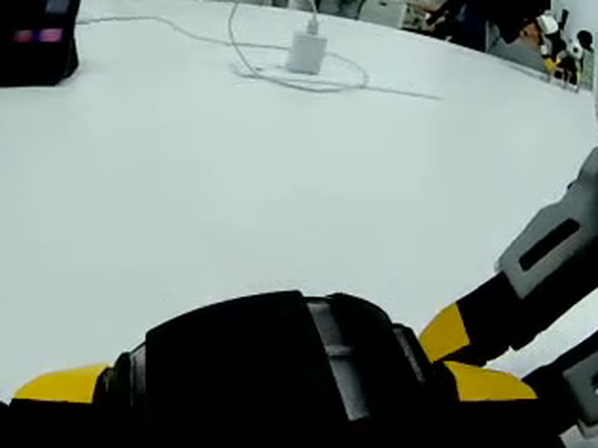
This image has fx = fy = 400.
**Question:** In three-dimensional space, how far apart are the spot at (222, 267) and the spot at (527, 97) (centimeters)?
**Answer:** 85.7 centimetres

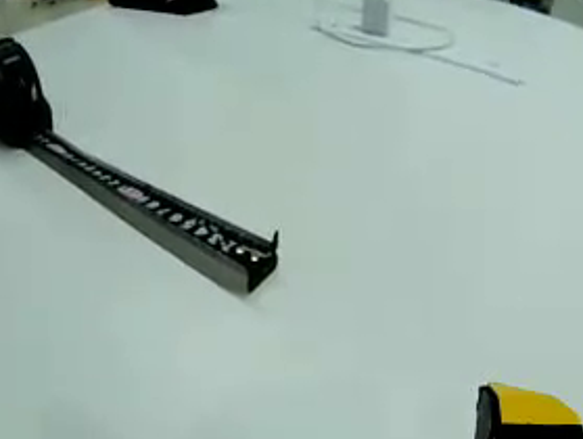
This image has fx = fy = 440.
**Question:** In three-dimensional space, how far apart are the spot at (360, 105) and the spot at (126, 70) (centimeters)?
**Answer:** 24.2 centimetres

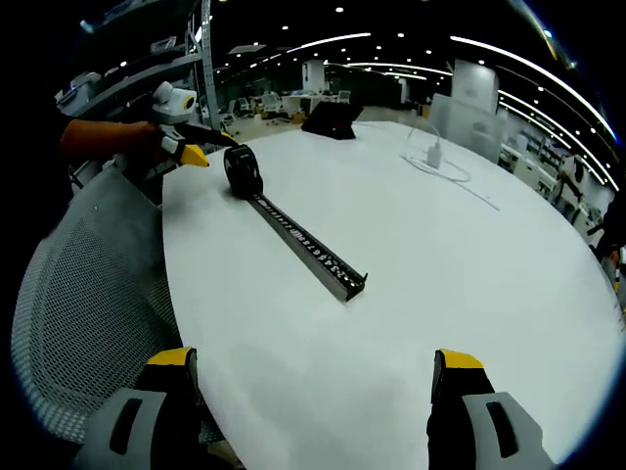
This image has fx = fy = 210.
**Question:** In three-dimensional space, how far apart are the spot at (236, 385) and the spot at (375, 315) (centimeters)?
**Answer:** 13.7 centimetres

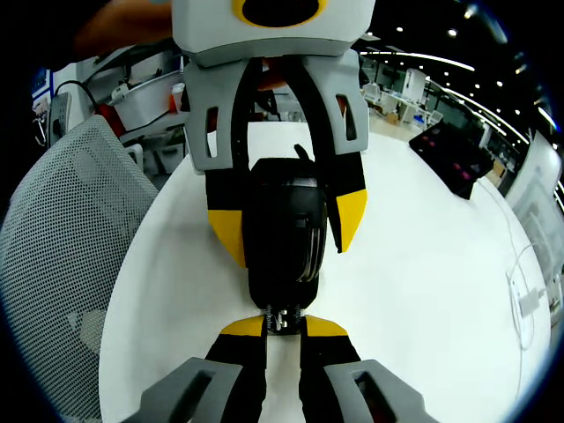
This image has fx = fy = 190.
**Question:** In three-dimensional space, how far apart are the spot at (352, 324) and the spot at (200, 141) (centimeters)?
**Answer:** 16.0 centimetres

